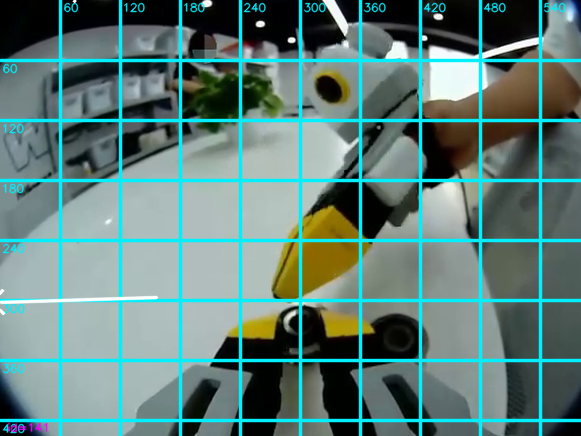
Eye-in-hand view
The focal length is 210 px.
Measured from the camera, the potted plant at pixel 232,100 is 62 centimeters away.
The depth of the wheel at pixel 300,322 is 12 centimeters.
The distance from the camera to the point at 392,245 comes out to 20 centimeters.
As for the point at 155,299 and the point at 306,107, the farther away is the point at 306,107.
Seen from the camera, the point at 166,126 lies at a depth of 231 centimeters.
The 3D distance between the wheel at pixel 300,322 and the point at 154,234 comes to 25 centimeters.
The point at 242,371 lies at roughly 6 centimeters from the camera.
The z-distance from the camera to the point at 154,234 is 26 centimeters.
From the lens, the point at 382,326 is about 11 centimeters away.
